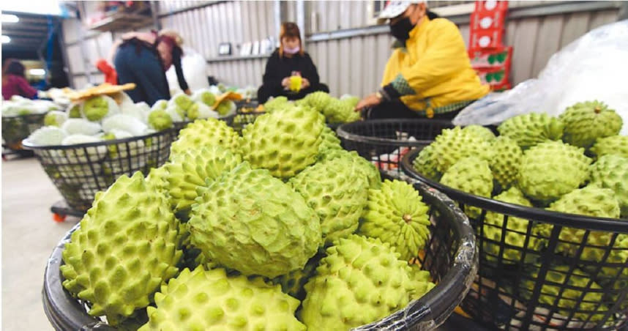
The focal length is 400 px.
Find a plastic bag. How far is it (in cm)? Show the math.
Pixel: (189, 72)
Edge pixels: (171, 94), (201, 55)
Size in pixels = sqrt((201 - 171)^2 + (94 - 55)^2) = 49 px
True size ≈ 32.3 cm
Depth = focal length * true size / size in pixels = 400 * 32.3 / 49 = 263.7 cm
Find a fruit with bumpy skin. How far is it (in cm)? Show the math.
Pixel: (121, 250)
Edge pixels: (95, 315), (149, 184)
Size in pixels = sqrt((149 - 95)^2 + (315 - 184)^2) = 142 px
True size ≈ 13.5 cm
Depth = focal length * true size / size in pixels = 400 * 13.5 / 142 = 38.0 cm
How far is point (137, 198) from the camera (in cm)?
39.7
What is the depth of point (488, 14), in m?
1.42
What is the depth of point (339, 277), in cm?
39.6
